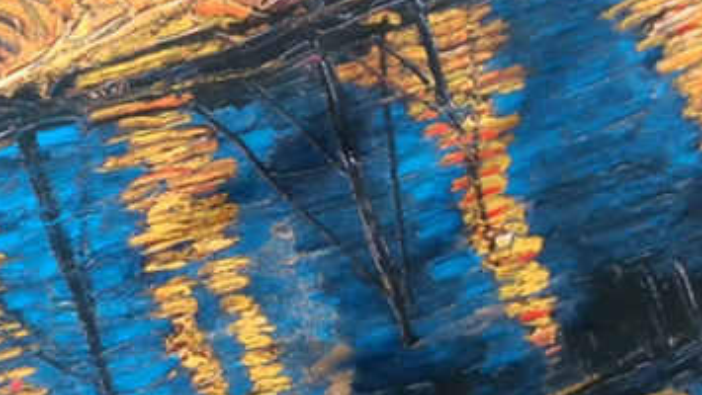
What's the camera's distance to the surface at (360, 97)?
19.2 inches
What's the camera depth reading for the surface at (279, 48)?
19.1 inches
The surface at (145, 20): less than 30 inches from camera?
Yes
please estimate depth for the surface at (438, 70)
19.3 inches
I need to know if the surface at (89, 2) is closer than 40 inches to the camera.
Yes
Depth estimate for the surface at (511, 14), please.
19.2 inches
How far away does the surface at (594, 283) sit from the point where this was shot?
19.6 inches
